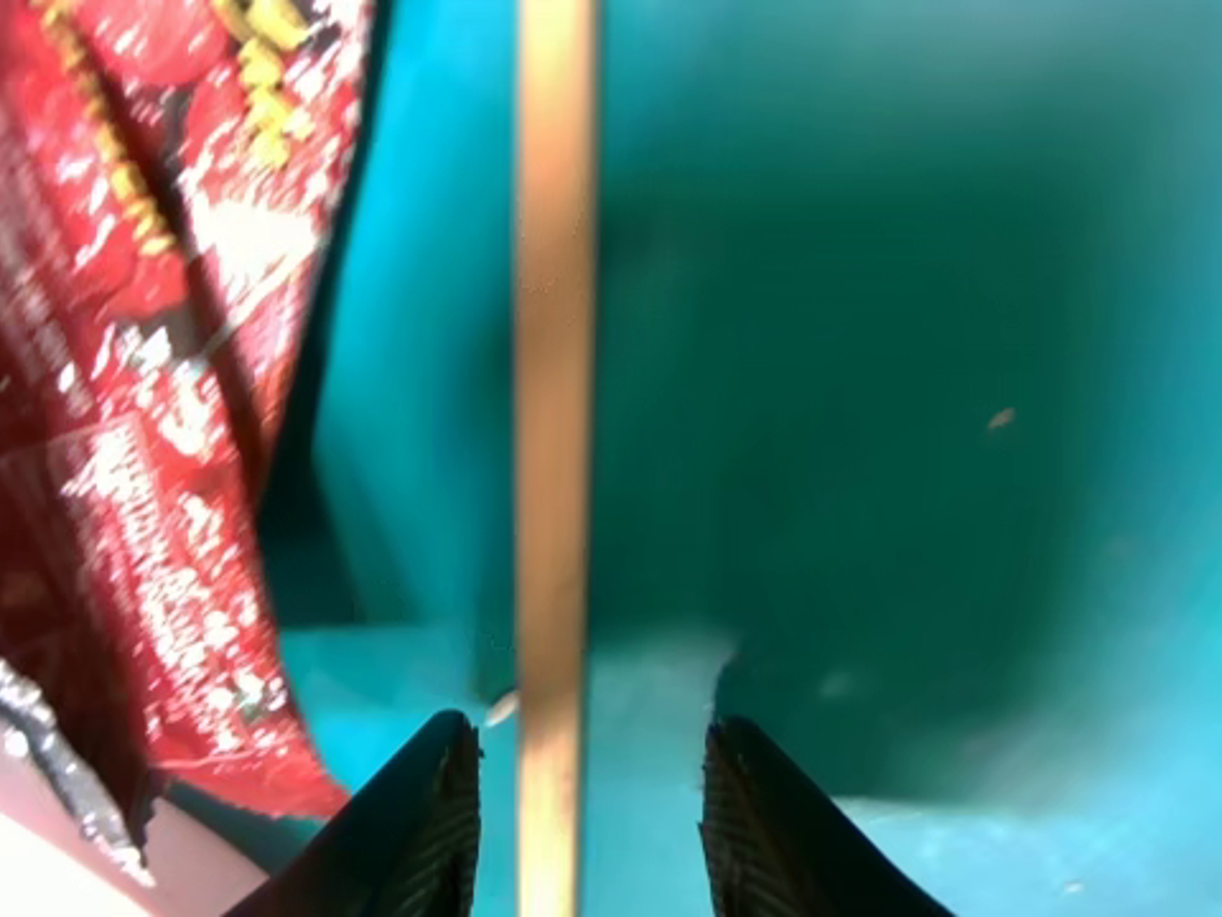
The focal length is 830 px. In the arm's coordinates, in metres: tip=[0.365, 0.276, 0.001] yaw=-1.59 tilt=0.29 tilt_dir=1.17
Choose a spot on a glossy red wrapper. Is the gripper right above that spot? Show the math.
Glossy red wrapper: at (3, 398)
Spot straight below the gripper: (603, 719)
Offset right in the picture ≈ -0.053 m
Offset up in the picture ≈ 0.043 m
Picture right, in the arm's axes = (cos(yaw), sin(yaw)) = (cos(-1.59), sin(-1.59)) = (-0.019, -1.000)
Picture up, in the arm's axes = (-sin(yaw), cos(yaw)) = (1.000, -0.019)
Move = offset right × picture right + offset up × picture up = -0.053 × (-0.019, -1.000) + 0.043 × (1.000, -0.019) = (0.044, 0.052) m
New position = tip + move = (0.365, 0.276) + (0.044, 0.052) = (0.409, 0.328) m
Length of the move = √(0.044² + 0.052²) = 0.068 m
Lined up (within 0.02 m)? 0.068 ≥ 0.02, so no
